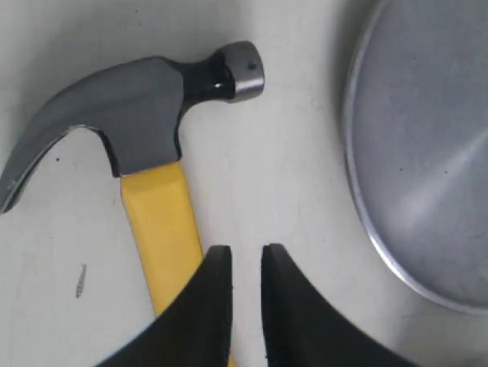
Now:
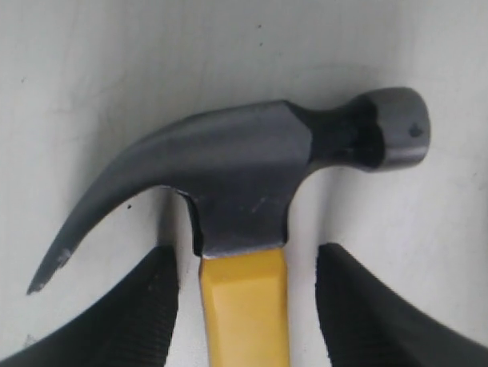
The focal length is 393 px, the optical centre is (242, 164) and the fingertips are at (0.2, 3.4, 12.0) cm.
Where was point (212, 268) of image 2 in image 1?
[128, 182]
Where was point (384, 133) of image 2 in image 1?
[231, 70]
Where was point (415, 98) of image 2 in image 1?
[249, 45]
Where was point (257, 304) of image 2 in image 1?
[167, 204]
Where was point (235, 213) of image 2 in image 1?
[138, 137]
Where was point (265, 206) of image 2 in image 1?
[159, 130]
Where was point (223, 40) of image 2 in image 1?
[111, 23]
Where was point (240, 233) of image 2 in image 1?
[144, 153]
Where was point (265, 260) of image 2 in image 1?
[167, 171]
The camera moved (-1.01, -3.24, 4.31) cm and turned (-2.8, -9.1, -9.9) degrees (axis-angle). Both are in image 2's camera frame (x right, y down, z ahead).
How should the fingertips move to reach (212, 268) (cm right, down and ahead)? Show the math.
Same point in image 1: (128, 182)
Lens distortion: small
Corrected for the turn = (128, 182) rotated by (2.8, 9.1, 9.9) degrees = (193, 149)
Shift in y = 149 - 268 = -119 px
Pixels from centre = 149 - 164 = -15 px
Depth = (focal length * move down - pixels from centre * move ahead) / shift = (393 * (-3.24) - (-15) * 4.31) / (-119) = (-1273.32 - (-64.65)) / (-119) = -1208.67 / (-119) = 10.2 cm
Right of the camera = (x - centre x) * depth / focal length = (212 - 242) * 10.2 / 393 = -0.8 cm
Down from the camera = (y - centre y) * depth / focal length = (268 - 164) * 10.2 / 393 = 2.7 cm
From the fingertips = (right, down, depth) - fingertips = (-0.8, 2.7, 10.2) - (0.2, 3.4, 12.0) = (-1.0, -0.7, -1.8) cm
Is that point where the fingertips would close? maybe
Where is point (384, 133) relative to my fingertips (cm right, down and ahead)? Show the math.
Same point in image 1: (231, 70)
Lens distortion: small
Corrected for the turn = (231, 70) rotated by (2.8, 9.1, 9.9) degrees = (312, 53)
Shift in y = 53 - 133 = -80 px
Pixels from centre = 53 - 164 = -111 px
Depth = (focal length * move down - pixels from centre * move ahead) / shift = (393 * (-3.24) - (-111) * 4.31) / (-80) = (-1273.32 - (-478.41)) / (-80) = -794.91 / (-80) = 9.9 cm
Right of the camera = (x - centre x) * depth / focal length = (384 - 242) * 9.9 / 393 = 3.6 cm
Down from the camera = (y - centre y) * depth / focal length = (133 - 164) * 9.9 / 393 = -0.8 cm
From the fingertips = (right, down, depth) - fingertips = (3.6, -0.8, 9.9) - (0.2, 3.4, 12.0) = (3.4, -4.2, -2.1) cm
Is that point where the fingertips would close? no
